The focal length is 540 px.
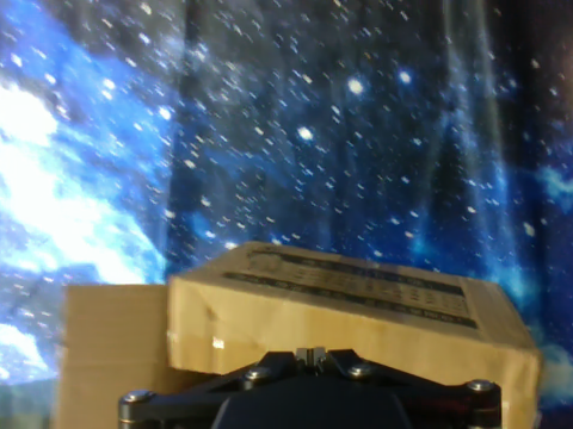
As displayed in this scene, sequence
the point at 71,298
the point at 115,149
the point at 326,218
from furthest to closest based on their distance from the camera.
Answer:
the point at 115,149, the point at 326,218, the point at 71,298

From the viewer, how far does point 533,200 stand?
15.27 inches

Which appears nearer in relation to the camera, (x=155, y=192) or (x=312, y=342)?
(x=312, y=342)

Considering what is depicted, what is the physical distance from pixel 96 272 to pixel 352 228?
8.76 inches

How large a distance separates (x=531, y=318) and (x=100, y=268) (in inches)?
13.83

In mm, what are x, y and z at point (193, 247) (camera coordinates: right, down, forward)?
(-76, 27, 450)

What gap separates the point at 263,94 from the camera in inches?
16.55

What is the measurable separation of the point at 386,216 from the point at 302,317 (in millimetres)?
146

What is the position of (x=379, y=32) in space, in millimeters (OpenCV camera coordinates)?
(68, -135, 396)

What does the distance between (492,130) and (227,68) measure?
0.206 m

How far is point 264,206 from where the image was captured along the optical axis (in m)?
0.433

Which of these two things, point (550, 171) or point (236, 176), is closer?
point (550, 171)

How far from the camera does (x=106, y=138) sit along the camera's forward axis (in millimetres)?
452

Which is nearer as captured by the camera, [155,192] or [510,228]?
[510,228]

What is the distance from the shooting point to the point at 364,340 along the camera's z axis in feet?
0.954

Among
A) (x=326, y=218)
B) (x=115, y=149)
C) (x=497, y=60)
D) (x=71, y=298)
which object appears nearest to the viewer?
(x=71, y=298)

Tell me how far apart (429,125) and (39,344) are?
382 millimetres

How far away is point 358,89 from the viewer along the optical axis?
15.92 inches

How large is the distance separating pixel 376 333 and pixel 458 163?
0.168 metres

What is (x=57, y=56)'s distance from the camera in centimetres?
45.1

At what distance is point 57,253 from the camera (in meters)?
0.477

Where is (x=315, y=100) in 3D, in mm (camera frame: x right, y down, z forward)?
(22, -87, 412)

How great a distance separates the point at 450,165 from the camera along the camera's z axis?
1.303 feet
